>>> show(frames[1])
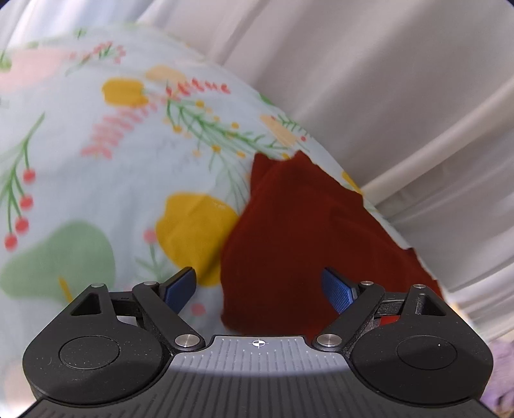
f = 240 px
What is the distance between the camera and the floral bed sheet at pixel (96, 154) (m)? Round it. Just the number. 0.16
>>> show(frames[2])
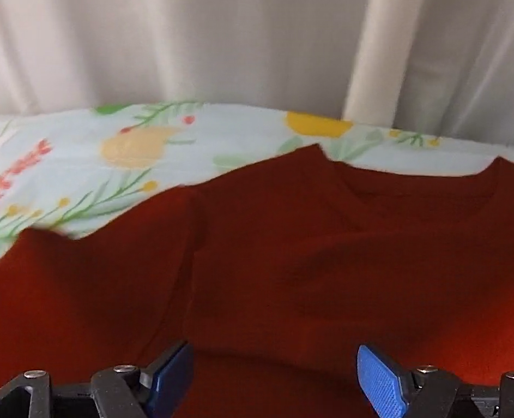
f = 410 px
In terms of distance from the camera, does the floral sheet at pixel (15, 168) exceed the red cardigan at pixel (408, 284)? yes
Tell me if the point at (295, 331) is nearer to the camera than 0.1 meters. no
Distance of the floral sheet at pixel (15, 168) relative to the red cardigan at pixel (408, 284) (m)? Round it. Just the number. 0.37
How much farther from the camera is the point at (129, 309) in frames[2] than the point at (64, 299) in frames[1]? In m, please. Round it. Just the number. 0.14
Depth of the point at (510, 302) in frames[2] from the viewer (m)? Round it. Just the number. 0.23
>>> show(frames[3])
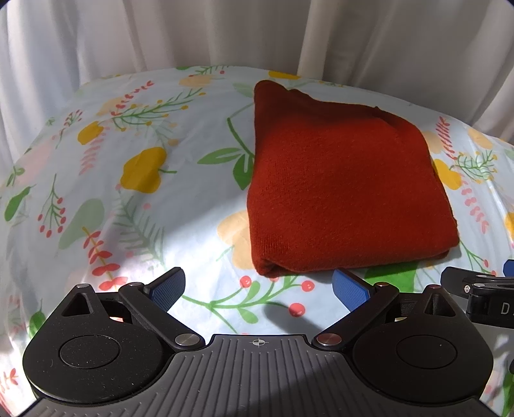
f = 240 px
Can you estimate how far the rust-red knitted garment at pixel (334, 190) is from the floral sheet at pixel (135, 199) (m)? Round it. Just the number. 0.22
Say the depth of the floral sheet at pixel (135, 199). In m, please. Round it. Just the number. 0.26
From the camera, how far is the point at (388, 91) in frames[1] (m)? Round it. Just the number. 0.32
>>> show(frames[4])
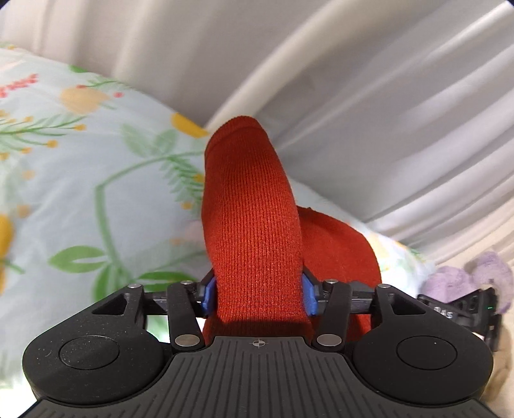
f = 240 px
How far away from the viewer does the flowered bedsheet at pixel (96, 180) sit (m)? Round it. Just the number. 0.21
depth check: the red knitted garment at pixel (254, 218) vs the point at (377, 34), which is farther point at (377, 34)
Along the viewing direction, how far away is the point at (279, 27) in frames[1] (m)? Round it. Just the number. 0.31
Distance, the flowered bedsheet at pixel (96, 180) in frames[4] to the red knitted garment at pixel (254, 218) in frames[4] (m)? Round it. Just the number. 0.19
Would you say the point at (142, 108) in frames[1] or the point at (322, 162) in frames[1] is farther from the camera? point at (322, 162) in frames[1]
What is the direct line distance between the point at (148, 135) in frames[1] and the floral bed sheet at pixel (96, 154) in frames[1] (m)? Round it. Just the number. 0.06
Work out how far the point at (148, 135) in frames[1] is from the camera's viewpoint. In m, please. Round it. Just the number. 0.20
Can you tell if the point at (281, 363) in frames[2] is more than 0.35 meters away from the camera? no
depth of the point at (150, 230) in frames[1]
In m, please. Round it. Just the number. 0.16
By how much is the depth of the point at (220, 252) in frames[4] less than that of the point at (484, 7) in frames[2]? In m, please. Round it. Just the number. 0.18
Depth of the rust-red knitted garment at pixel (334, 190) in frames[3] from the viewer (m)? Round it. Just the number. 0.21
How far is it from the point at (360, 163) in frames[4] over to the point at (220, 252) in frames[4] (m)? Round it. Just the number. 0.42
